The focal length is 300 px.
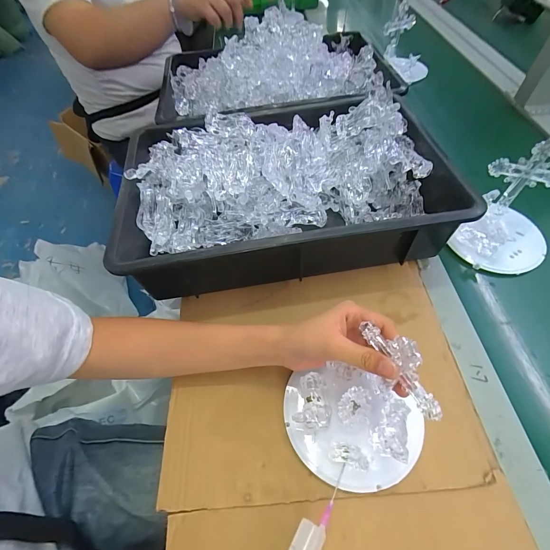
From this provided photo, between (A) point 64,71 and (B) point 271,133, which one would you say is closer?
(B) point 271,133

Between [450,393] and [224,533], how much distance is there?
0.816ft

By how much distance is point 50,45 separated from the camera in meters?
0.706

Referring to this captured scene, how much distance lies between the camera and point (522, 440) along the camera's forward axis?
0.284 meters

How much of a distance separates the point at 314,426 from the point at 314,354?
0.245 feet

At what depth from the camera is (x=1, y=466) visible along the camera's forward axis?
1.120 feet

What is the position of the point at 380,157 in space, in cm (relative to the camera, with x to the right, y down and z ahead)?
(14.8, -16.6, 42.1)

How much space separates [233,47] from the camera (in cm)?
50.1

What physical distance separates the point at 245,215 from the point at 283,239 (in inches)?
4.72

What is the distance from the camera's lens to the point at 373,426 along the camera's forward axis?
273 mm

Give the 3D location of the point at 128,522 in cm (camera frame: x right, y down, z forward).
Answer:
(-17.1, 29.0, 35.0)

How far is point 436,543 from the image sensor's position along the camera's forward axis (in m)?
0.243

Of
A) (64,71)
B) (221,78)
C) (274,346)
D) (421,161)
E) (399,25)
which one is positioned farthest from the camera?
(64,71)

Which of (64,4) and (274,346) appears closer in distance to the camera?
(274,346)

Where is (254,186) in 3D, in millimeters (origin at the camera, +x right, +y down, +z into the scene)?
(-28, -122, 413)

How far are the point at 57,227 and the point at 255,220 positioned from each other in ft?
6.333

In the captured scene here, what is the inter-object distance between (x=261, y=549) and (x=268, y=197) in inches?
14.59

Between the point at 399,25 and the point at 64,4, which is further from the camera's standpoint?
the point at 399,25

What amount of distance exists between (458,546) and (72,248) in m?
1.438

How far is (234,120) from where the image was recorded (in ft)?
1.387

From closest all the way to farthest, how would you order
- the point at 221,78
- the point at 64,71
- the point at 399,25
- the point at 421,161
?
the point at 421,161, the point at 221,78, the point at 399,25, the point at 64,71

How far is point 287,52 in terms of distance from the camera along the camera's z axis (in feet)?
1.527

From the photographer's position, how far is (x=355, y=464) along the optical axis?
0.865 ft
